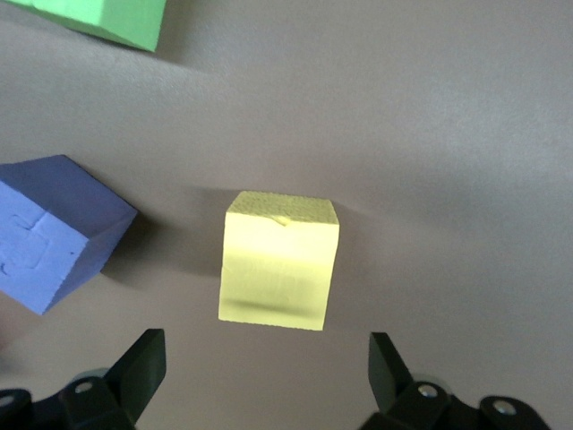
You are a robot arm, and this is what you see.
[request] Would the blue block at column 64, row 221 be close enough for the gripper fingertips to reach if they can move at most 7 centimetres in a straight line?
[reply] No.
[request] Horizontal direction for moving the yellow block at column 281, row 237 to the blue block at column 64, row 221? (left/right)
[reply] left
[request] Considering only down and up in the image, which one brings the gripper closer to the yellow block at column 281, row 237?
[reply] up
